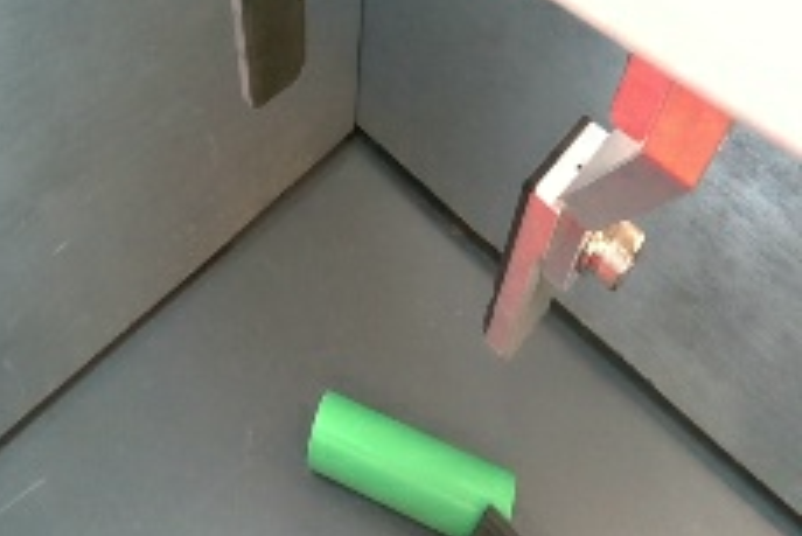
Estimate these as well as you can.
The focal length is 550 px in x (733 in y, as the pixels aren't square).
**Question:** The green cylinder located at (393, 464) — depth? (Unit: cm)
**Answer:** About 27 centimeters

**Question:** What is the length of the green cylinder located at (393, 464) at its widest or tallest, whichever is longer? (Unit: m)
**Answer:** About 0.10 meters

